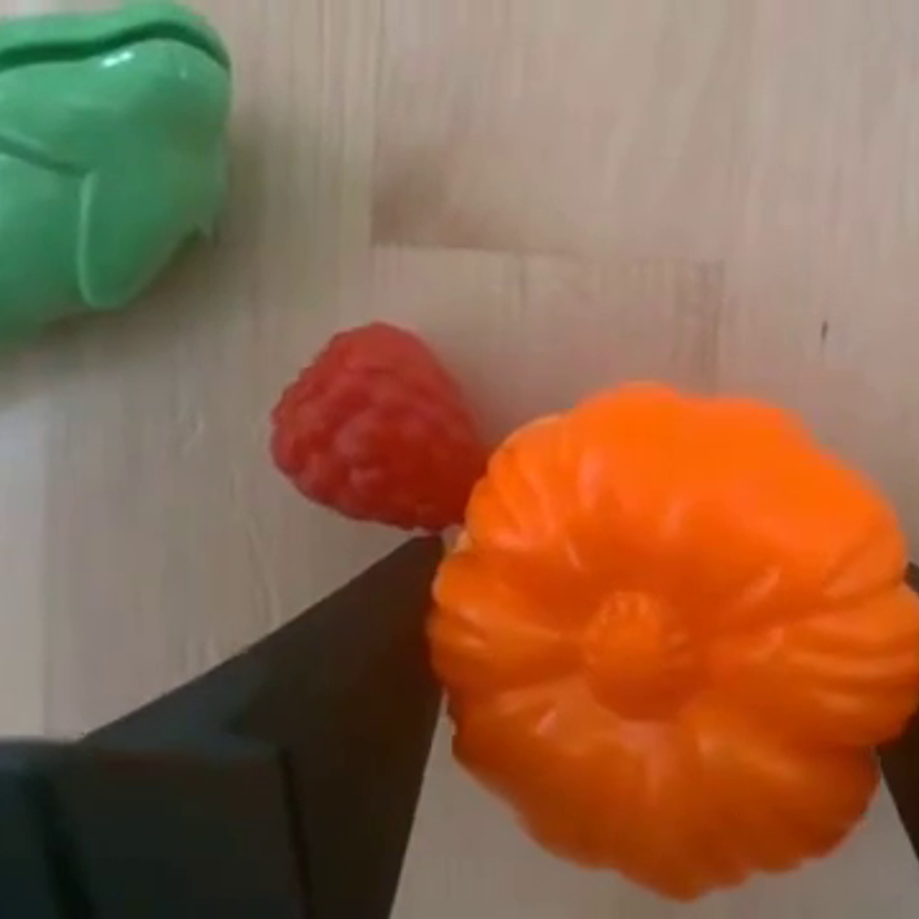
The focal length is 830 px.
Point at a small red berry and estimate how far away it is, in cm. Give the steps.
Pixel: (376, 425)
Opposite edges: (344, 515), (420, 337)
Size in the image = sqrt((420 - 344)^2 + (515 - 337)^2) = 194 px
Real size: about 2.4 cm
Distance = focal length * real size / size in the image = 830 * 2.4 / 194 = 10.3 cm
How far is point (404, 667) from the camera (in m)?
0.082
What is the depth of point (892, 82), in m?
0.107
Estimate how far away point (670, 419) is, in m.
0.082
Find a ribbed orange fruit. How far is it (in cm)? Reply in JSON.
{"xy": [680, 667], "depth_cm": 7.8}
